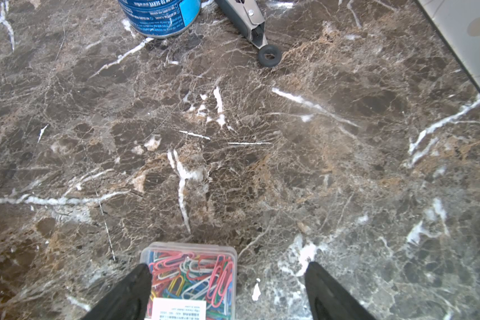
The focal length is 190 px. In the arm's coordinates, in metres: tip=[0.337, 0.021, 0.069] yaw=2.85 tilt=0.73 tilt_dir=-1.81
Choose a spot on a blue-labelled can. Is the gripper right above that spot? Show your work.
Blue-labelled can: pixel (160, 19)
Spot straight below the gripper: (232, 259)
Gap right in the picture: about -0.070 m
Gap up in the picture: about 0.200 m
Picture right, in the arm's axes = (cos(yaw), sin(yaw)) = (cos(2.85), sin(2.85)) = (-0.958, 0.287)
Picture up, in the arm's axes = (-sin(yaw), cos(yaw)) = (-0.287, -0.958)
Move = gap right * picture right + gap up * picture up = -0.070 * (-0.958, 0.287) + 0.200 * (-0.287, -0.958) = (0.010, -0.212) m
Target = tip + move = (0.337, 0.021) + (0.010, -0.212) = (0.347, -0.191) m
Distance to move = sqrt(0.010^2 + (-0.212)^2) = 0.212 m
Lined up (within 0.02 m)? 0.212 >= 0.02, so no
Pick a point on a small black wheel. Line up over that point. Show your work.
Small black wheel: pixel (269, 55)
Spot straight below the gripper: (232, 259)
Gap right in the picture: about 0.037 m
Gap up in the picture: about 0.174 m
Picture right, in the arm's axes = (cos(yaw), sin(yaw)) = (cos(2.85), sin(2.85)) = (-0.958, 0.287)
Picture up, in the arm's axes = (-sin(yaw), cos(yaw)) = (-0.287, -0.958)
Move = gap right * picture right + gap up * picture up = 0.037 * (-0.958, 0.287) + 0.174 * (-0.287, -0.958) = (-0.085, -0.156) m
Target = tip + move = (0.337, 0.021) + (-0.085, -0.156) = (0.252, -0.135) m
Distance to move = sqrt((-0.085)^2 + (-0.156)^2) = 0.178 m
Lined up already (within 0.02 m)? 0.178 >= 0.02, so no
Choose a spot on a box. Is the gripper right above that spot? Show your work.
Box: pixel (190, 307)
Spot straight below the gripper: (232, 259)
Gap right in the picture: about -0.028 m
Gap up in the picture: about -0.026 m
Picture right, in the arm's axes = (cos(yaw), sin(yaw)) = (cos(2.85), sin(2.85)) = (-0.958, 0.287)
Picture up, in the arm's axes = (-sin(yaw), cos(yaw)) = (-0.287, -0.958)
Move = gap right * picture right + gap up * picture up = -0.028 * (-0.958, 0.287) + (-0.026) * (-0.287, -0.958) = (0.034, 0.017) m
Target = tip + move = (0.337, 0.021) + (0.034, 0.017) = (0.371, 0.038) m
Distance to move = sqrt(0.034^2 + 0.017^2) = 0.038 m
Lined up (within 0.02 m)? 0.038 >= 0.02, so no
